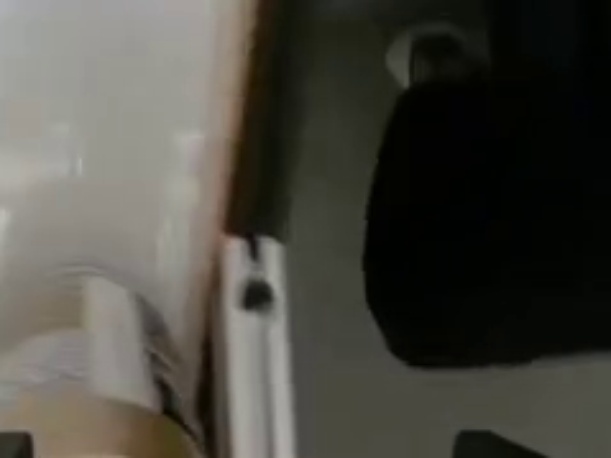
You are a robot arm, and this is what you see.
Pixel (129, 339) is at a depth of 19.8 centimetres.
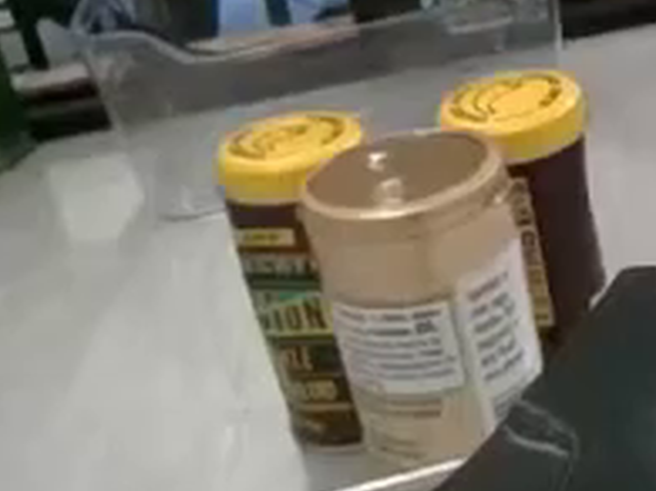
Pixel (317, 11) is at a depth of 62.3 centimetres.
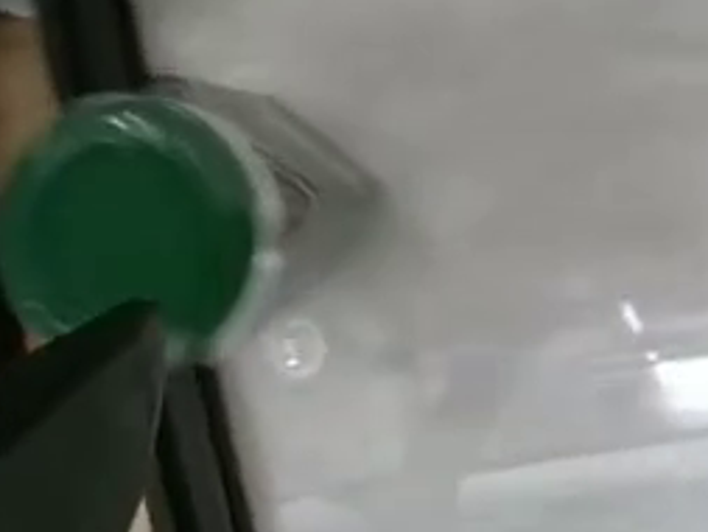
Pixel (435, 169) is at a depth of 23.4 centimetres.
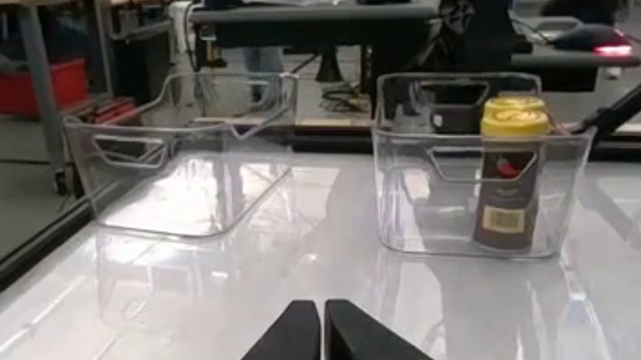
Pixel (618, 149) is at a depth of 72.2 centimetres.
